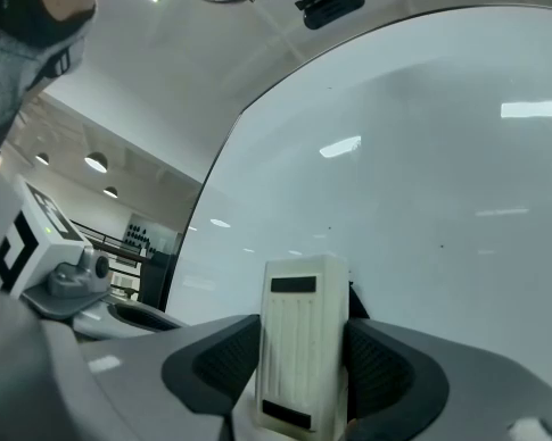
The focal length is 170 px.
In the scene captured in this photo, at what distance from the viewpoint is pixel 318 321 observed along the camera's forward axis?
0.255 ft

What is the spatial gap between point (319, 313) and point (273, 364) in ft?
0.132

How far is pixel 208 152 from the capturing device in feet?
8.639

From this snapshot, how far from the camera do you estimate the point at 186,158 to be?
95.78 inches

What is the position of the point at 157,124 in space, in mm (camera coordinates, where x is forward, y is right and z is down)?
(2056, -1667, -1333)

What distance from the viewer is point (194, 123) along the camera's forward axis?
91.34 inches

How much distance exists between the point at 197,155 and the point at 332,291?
9.641 ft

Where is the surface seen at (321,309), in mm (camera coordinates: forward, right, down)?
(79, 23, 46)

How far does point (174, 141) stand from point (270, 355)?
2.911 meters

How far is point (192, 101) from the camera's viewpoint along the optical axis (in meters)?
2.127

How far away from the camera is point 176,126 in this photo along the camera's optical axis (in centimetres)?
222.0

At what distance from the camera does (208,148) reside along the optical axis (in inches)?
102.77

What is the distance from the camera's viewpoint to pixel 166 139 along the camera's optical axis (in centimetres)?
219.0
